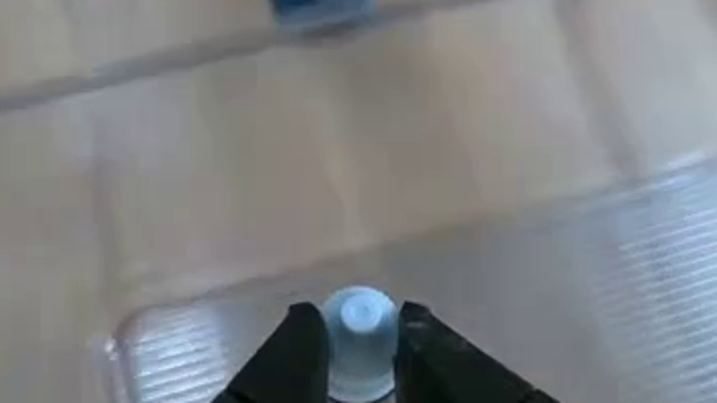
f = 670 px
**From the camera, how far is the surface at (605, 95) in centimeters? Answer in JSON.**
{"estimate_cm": 22.7}

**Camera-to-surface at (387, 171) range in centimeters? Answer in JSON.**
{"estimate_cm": 20.7}

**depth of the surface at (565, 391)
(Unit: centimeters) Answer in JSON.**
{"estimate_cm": 19.3}

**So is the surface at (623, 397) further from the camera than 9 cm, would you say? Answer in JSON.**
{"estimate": true}

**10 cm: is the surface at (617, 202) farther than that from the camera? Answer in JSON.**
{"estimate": true}

